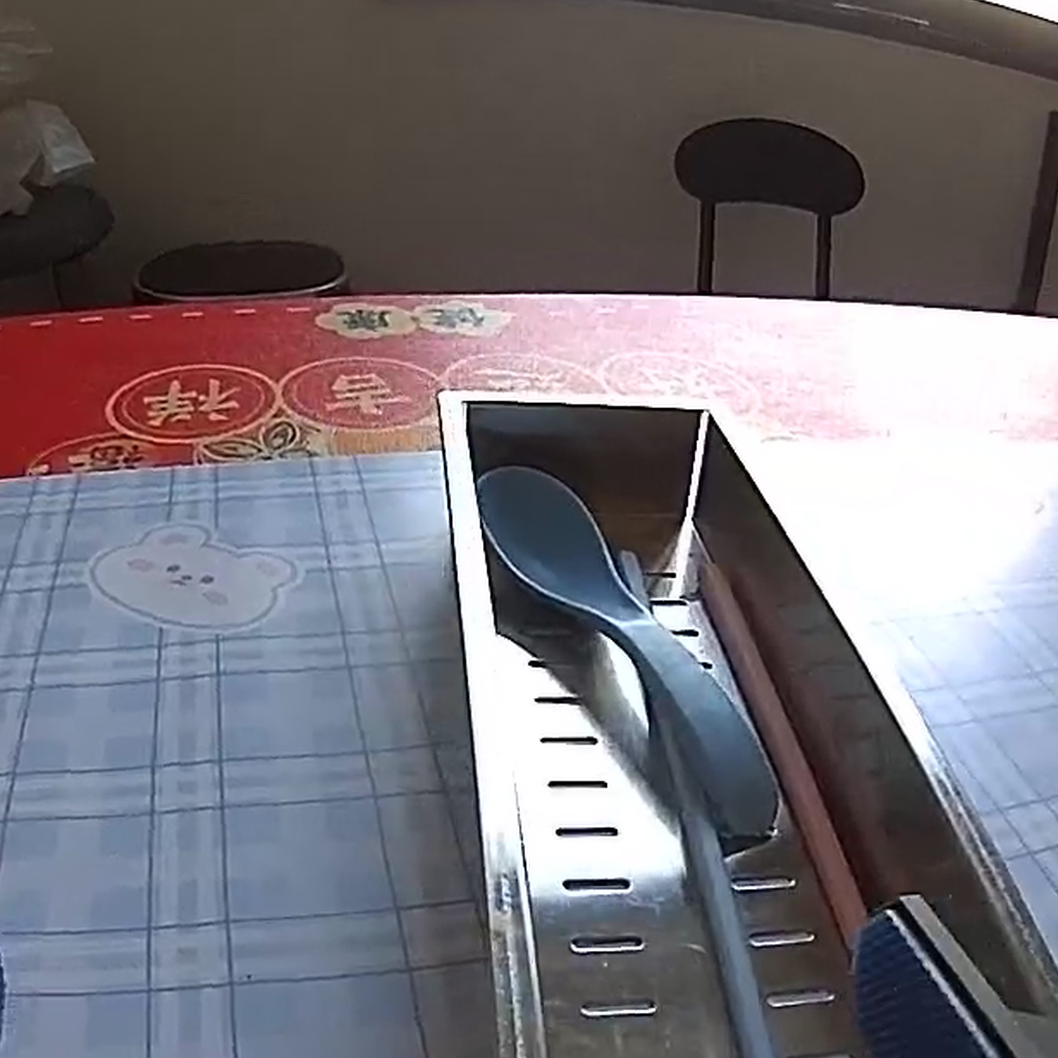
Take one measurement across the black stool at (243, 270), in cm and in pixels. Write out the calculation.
True size ≈ 22.5 cm
Opposite edges: (137, 274), (344, 267)
Apparent size = sqrt((344 - 137)^2 + (274 - 267)^2) = 207 px
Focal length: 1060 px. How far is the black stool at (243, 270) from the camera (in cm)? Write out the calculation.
Distance from the camera = focal length * true size / apparent size = 1060 * 22.5 / 207 = 115.2 cm
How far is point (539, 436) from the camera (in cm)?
34.1
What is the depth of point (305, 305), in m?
0.551
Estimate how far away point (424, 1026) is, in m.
0.187
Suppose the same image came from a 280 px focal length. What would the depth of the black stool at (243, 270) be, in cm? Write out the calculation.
Distance from the camera = focal length * true size / apparent size = 280 * 22.5 / 207 = 30.4 cm
